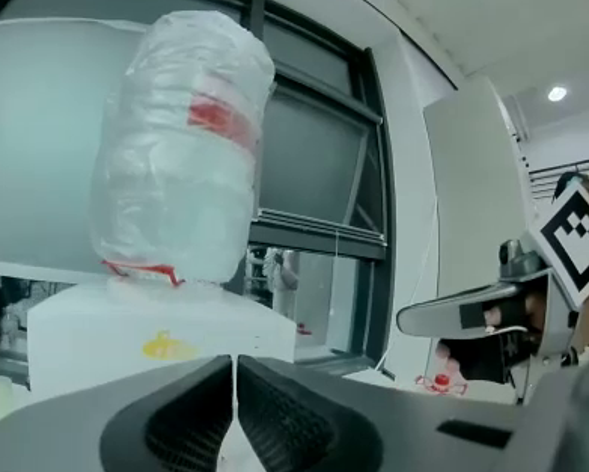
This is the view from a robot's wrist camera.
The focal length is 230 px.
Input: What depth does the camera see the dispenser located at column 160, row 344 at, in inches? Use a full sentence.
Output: Relative to the camera, the dispenser located at column 160, row 344 sits at a depth of 7.0 in.
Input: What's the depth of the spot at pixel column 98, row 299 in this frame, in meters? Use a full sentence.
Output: The distance between the lens and the spot at pixel column 98, row 299 is 0.189 m.
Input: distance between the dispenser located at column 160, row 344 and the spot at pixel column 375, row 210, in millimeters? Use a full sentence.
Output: From the dispenser located at column 160, row 344 to the spot at pixel column 375, row 210 it is 1370 mm.
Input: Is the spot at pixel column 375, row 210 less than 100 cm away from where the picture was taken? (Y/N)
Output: N
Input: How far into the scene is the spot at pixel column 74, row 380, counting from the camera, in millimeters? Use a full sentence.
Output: The distance between the lens and the spot at pixel column 74, row 380 is 124 mm.
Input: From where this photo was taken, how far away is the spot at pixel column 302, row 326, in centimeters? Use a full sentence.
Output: In this image, the depth of the spot at pixel column 302, row 326 is roughly 171.2 cm.
